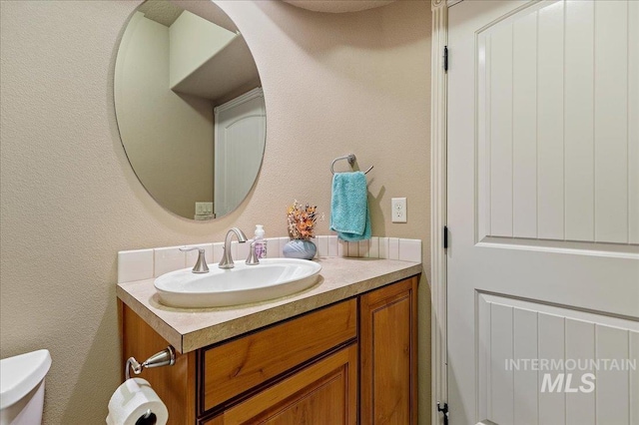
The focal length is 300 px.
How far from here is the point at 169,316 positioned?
2.33 feet

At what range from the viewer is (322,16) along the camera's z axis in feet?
5.38

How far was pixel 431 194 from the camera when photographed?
1410 millimetres

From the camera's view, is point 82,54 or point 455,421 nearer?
point 82,54

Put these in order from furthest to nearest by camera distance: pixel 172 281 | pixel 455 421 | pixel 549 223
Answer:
pixel 455 421 > pixel 549 223 > pixel 172 281

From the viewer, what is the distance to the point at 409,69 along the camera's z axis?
1507 mm

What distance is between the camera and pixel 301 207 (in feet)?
5.05

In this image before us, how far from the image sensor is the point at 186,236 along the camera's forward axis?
3.87ft

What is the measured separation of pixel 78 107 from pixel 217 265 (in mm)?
675

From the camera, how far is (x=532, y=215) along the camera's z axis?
114cm

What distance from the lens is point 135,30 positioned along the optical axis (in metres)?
1.06

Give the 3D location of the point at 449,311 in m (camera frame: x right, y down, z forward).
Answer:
(0.58, 0.45, 1.36)

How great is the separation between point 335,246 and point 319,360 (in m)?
0.80

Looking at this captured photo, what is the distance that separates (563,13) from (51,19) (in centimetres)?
168

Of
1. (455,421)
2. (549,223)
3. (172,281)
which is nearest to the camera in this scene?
(172,281)

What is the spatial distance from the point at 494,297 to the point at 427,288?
282mm

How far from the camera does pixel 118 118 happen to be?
1021 mm

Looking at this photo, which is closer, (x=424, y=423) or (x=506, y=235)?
(x=506, y=235)

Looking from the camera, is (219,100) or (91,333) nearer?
(91,333)

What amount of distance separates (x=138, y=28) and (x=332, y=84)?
3.03 ft

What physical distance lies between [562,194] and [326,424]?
3.65ft

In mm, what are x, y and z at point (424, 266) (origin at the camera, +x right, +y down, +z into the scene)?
(501, 259, 1442)

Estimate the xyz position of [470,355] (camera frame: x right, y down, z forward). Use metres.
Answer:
(0.64, 0.61, 1.29)
